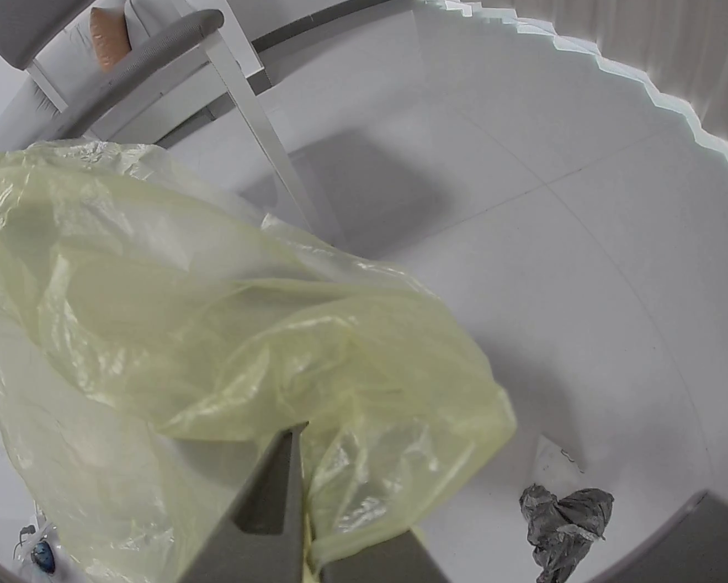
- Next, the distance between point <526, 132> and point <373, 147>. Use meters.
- About 0.382 m
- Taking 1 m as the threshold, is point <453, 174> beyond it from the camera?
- No
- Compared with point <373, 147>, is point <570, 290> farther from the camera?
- No
